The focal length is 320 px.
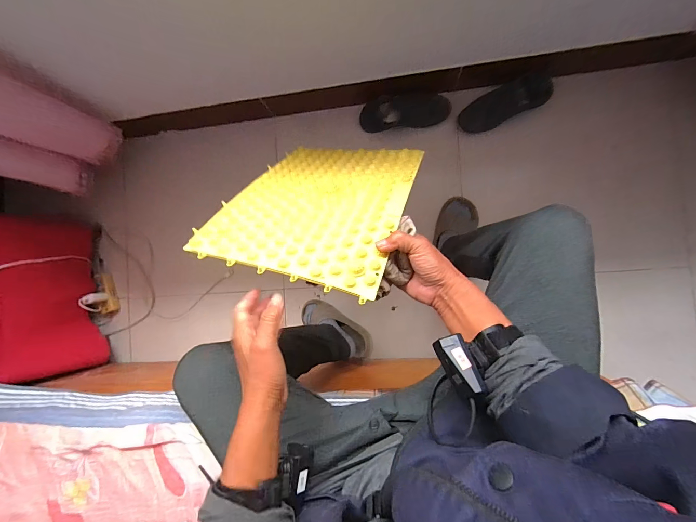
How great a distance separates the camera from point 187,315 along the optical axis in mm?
1150

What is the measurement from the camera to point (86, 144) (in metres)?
0.98

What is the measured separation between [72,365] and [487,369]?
50.23 inches

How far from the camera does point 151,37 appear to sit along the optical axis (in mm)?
977

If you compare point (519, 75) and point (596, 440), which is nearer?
point (596, 440)

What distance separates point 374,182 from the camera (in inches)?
21.69

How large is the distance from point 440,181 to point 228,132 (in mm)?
836

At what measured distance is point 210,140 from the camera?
48.80 inches

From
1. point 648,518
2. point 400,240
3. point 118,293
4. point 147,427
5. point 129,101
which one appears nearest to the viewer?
point 648,518

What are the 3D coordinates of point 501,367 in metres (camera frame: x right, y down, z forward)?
(0.168, 0.116, 0.352)

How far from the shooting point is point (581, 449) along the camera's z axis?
28.1 cm

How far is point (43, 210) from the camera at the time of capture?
4.387 feet

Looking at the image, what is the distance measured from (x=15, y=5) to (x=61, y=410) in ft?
2.94

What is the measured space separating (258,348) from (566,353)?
387 mm

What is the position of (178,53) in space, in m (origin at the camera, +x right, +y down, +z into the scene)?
(-0.544, -0.666, 1.038)

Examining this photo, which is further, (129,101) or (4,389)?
(129,101)

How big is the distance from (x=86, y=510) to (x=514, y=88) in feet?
4.63

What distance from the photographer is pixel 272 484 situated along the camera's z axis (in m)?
0.35

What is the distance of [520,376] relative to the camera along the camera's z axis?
339 millimetres

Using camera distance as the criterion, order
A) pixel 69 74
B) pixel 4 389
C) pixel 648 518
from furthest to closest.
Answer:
pixel 69 74 → pixel 4 389 → pixel 648 518

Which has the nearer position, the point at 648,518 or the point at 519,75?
the point at 648,518

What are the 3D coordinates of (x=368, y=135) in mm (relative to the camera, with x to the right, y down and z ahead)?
(67, -408, 1050)

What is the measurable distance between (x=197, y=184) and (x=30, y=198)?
71.1 centimetres
